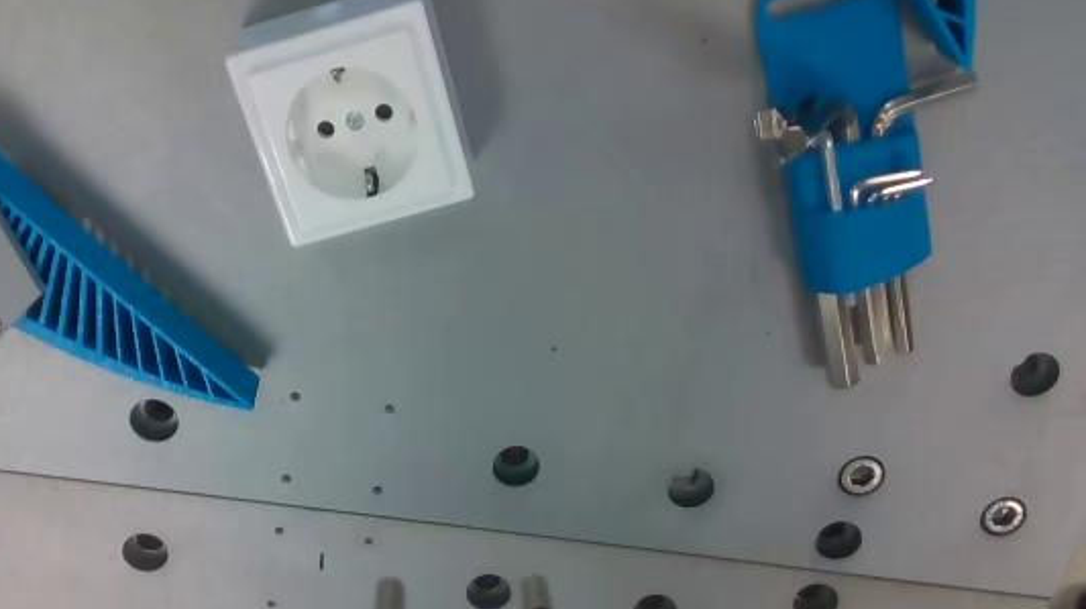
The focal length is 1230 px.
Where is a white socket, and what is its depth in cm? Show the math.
Pixel: (345, 92)
Endpoints: (321, 7), (382, 220)
Apparent size = sqrt((382 - 321)^2 + (220 - 7)^2) = 222 px
Actual size: about 6.5 cm
Distance from the camera = focal length * actual size / apparent size = 1230 * 6.5 / 222 = 36.0 cm
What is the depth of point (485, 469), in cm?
47.8
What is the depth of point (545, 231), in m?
0.434
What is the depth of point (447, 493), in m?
0.483
